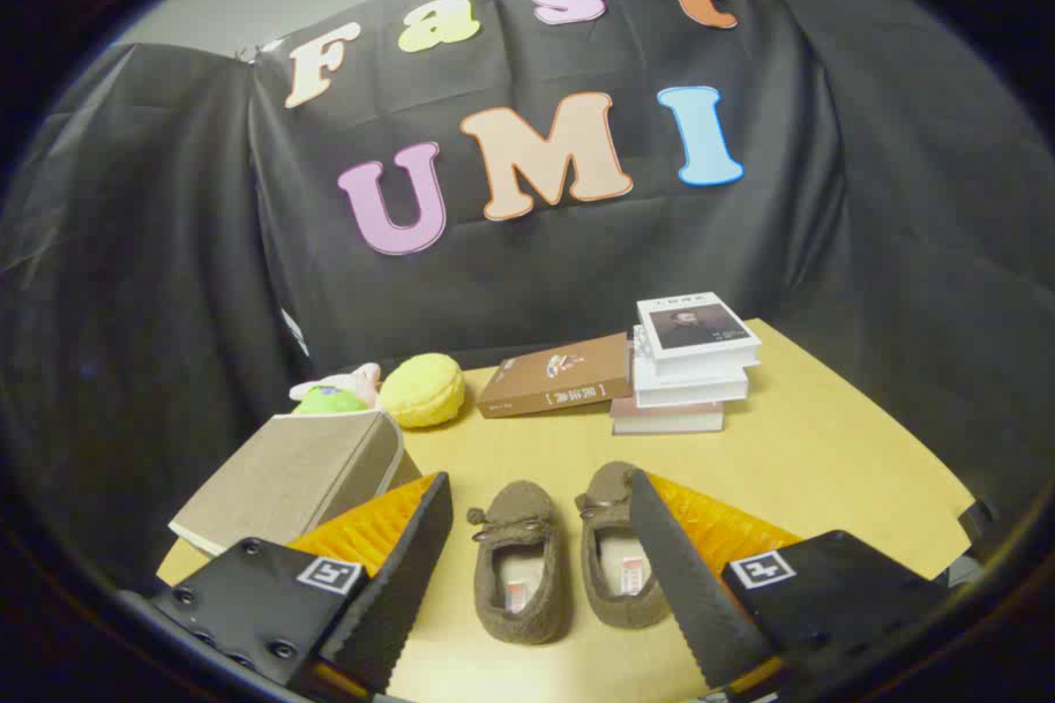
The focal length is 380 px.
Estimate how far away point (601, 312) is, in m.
0.996
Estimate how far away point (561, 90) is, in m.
0.779
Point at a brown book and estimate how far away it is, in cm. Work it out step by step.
Position in the image: (573, 374)
Edge pixels: (478, 398), (630, 363)
Apparent size = √((630 - 478)² + (398 - 363)²) = 156 px
Real size ≈ 28.1 cm
Depth = focal length · real size / apparent size = 380 · 28.1 / 156 = 68.4 cm
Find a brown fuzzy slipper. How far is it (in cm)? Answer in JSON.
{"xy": [625, 593], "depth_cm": 24.5}
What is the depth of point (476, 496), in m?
0.472
